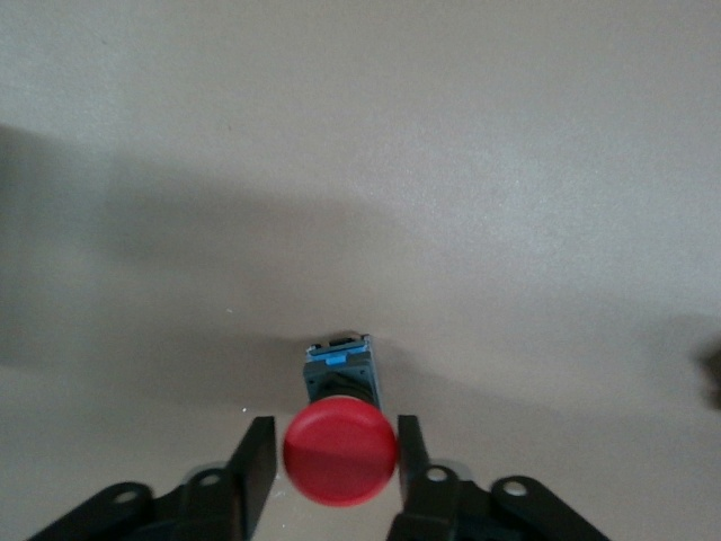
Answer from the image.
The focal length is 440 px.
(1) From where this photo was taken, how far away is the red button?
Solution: I'd say 13.9cm.
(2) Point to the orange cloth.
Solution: I don't see any orange cloth in this image.
